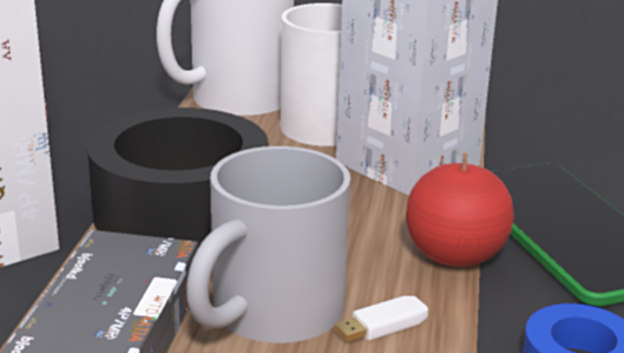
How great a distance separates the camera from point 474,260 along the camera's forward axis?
567 mm

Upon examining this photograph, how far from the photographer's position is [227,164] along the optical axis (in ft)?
1.728

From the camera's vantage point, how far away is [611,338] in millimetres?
504

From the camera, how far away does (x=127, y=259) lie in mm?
527

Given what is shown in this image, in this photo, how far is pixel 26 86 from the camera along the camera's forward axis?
54.4cm

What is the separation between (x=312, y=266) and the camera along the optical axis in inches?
19.72

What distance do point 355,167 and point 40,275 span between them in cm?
22.4

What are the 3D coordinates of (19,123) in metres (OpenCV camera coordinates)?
(-0.156, -0.028, 0.550)

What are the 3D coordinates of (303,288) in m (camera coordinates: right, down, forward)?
(-0.004, 0.055, 0.505)

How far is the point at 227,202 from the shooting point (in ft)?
1.616

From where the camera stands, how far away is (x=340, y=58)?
0.669 m

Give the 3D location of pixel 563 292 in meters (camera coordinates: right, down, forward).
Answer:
(0.139, 0.064, 0.568)

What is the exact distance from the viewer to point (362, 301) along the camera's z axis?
55.1cm
